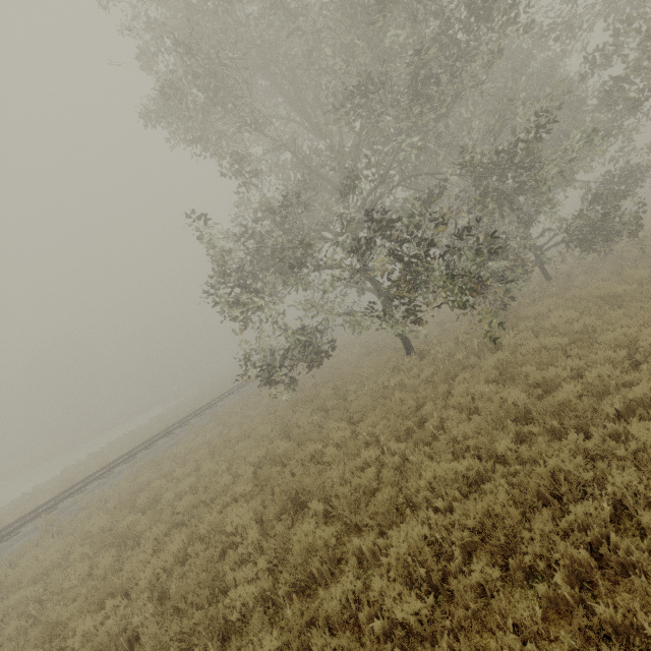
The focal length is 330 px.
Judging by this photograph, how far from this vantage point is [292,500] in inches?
303

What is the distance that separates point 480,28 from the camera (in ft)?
26.4

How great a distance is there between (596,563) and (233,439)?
1260cm

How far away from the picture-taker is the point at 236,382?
3262 centimetres

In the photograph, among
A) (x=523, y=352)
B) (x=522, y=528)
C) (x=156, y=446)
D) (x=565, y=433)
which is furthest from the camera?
(x=156, y=446)

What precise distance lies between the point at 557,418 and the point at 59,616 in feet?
34.4

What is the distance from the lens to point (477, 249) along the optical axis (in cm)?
789

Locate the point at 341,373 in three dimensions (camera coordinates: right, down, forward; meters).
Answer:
(0.80, 2.46, 16.59)

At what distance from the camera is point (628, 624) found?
2904 mm

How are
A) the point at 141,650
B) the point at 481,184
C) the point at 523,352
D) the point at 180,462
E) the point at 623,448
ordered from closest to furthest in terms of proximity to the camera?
the point at 623,448 → the point at 141,650 → the point at 523,352 → the point at 481,184 → the point at 180,462

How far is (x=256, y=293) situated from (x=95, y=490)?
1221 cm

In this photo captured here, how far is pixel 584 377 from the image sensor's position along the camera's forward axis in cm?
714

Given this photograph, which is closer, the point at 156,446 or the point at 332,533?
the point at 332,533

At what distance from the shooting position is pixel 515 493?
4.51 metres

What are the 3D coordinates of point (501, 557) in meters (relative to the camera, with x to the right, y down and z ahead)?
(2.27, 2.99, 4.19)

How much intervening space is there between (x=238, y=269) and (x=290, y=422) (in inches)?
239

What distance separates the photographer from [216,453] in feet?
41.1

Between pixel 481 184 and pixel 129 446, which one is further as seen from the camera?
pixel 129 446

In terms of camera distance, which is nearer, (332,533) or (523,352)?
(332,533)
